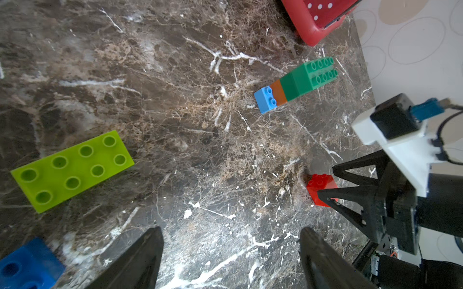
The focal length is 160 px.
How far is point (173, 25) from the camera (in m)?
0.196
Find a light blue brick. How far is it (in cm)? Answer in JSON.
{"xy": [265, 100], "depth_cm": 23.4}
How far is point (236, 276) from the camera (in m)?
0.196
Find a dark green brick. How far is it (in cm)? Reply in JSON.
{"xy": [308, 77], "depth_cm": 19.4}
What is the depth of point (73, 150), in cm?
12.1
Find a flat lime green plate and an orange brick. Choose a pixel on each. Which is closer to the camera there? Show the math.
Flat lime green plate: pixel (72, 170), depth ≈ 12.0 cm
Orange brick: pixel (279, 92), depth ≈ 23.0 cm
Depths: 12.0 < 23.0
Answer: flat lime green plate
